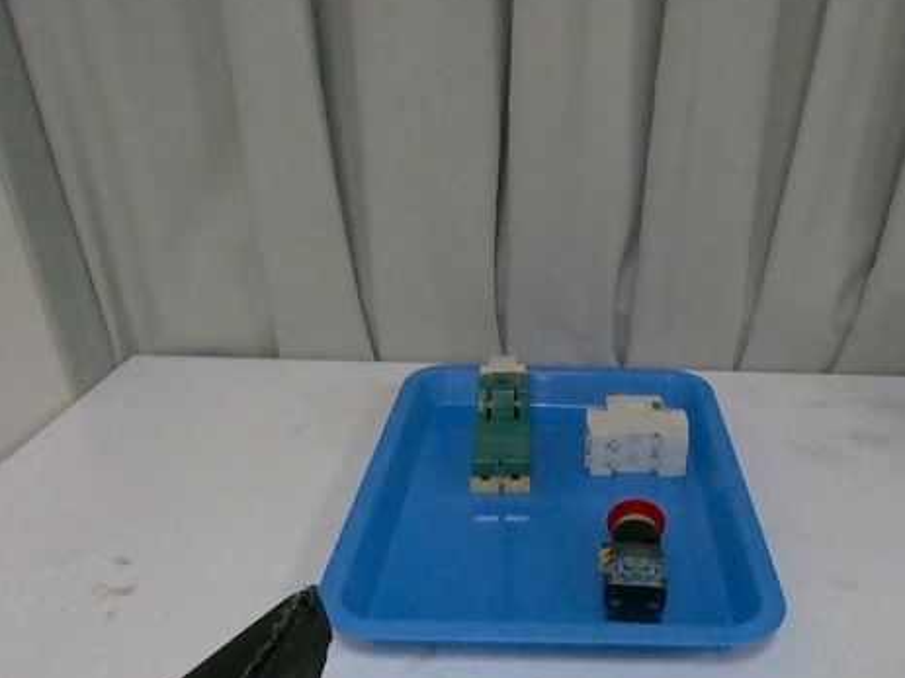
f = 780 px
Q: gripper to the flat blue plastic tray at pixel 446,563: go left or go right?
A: left
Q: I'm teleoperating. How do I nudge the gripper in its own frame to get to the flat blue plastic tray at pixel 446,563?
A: 8.3 cm to the left, 25.9 cm down, 32.4 cm forward
